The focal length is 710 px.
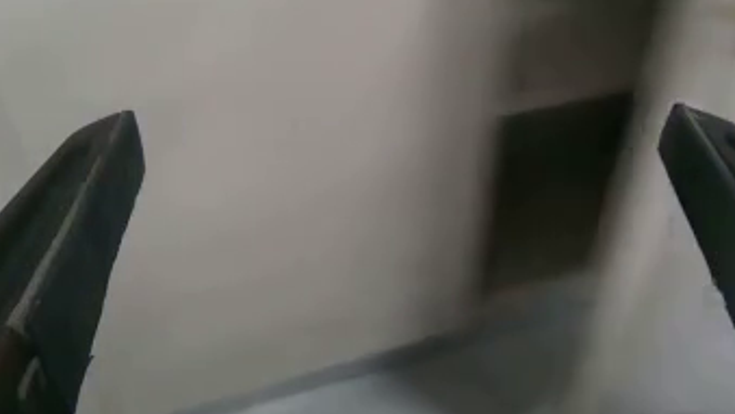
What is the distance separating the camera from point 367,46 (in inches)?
17.91

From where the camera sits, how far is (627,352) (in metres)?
0.83

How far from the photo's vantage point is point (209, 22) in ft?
1.34

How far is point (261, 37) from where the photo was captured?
42.7 centimetres

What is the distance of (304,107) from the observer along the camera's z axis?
470mm

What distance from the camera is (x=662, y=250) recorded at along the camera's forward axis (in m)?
0.73

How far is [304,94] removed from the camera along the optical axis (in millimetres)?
463
